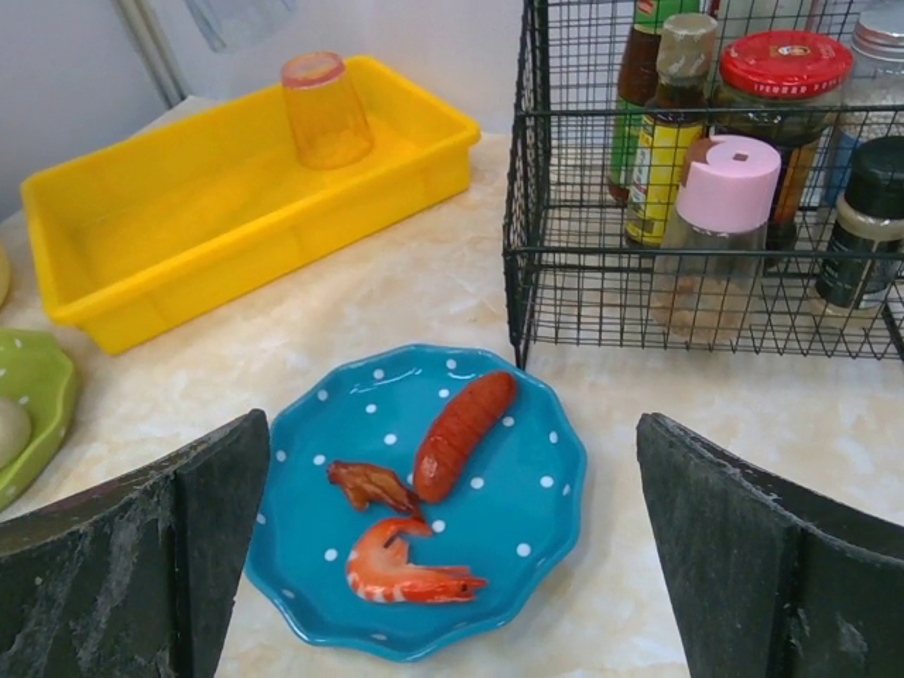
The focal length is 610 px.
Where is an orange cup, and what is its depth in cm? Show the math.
Location: (325, 109)
Endpoints: (289, 119), (357, 100)
Size in the image = √((357 − 289)² + (119 − 100)²) = 71 px
Real size ≈ 7.1 cm
Distance from the camera = focal length × real size / size in the image = 610 × 7.1 / 71 = 61.0 cm
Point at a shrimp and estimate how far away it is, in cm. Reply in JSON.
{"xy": [406, 569], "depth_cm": 31.1}
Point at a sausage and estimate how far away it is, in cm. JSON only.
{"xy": [464, 434], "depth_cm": 35.1}
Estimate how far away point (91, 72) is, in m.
0.745
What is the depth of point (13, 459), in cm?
40.3
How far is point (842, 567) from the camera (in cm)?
7.0
